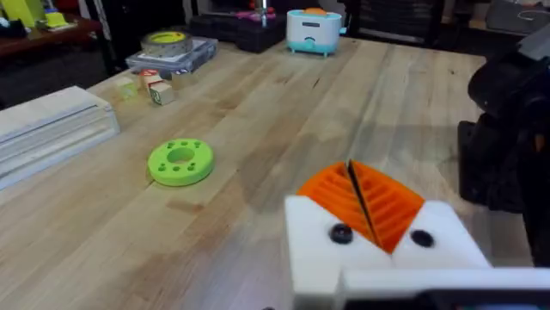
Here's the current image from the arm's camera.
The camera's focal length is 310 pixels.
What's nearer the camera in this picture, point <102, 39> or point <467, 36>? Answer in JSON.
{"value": "point <467, 36>"}
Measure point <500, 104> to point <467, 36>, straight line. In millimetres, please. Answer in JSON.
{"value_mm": 1599}
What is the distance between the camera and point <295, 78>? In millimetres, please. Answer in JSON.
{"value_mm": 687}
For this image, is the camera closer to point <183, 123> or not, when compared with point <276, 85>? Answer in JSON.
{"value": true}
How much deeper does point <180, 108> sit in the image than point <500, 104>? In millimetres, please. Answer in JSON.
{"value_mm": 220}
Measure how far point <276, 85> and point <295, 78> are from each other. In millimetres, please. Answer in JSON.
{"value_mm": 53}
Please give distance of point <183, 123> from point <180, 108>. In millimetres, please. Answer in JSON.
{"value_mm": 54}
